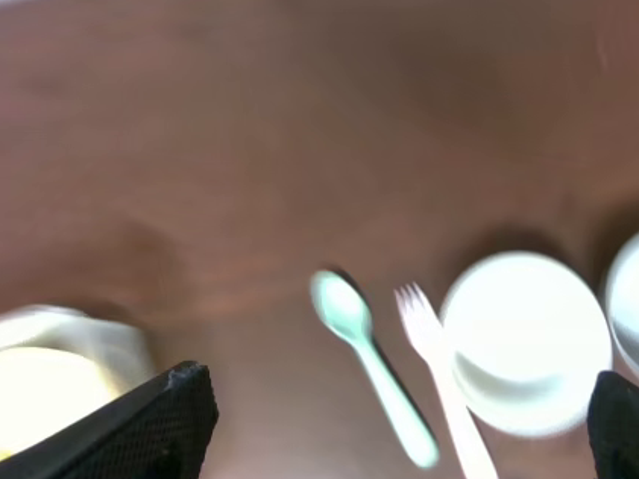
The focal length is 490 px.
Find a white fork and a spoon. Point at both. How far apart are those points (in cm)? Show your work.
White fork: pixel (421, 322), depth ~ 39.2 cm
Spoon: pixel (340, 305), depth ~ 38.9 cm
Offset across the image ~ 6.5 cm
Depth offset = 39.2 - 38.9 = 0.3 cm
Distance = sqrt(offset across the image**2 + depth offset**2) = sqrt(6.5**2 + 0.3**2) = 6.5 cm
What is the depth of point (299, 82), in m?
0.435
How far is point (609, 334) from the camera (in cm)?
38.8
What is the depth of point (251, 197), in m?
0.414
